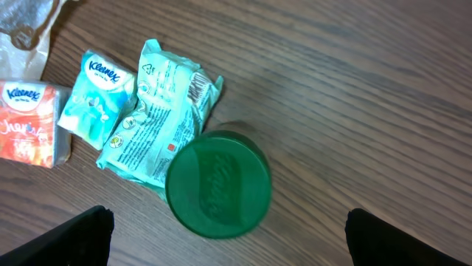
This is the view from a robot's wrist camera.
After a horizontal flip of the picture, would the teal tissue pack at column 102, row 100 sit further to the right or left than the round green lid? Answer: right
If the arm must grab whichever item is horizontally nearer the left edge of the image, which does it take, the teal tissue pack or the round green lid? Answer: the teal tissue pack
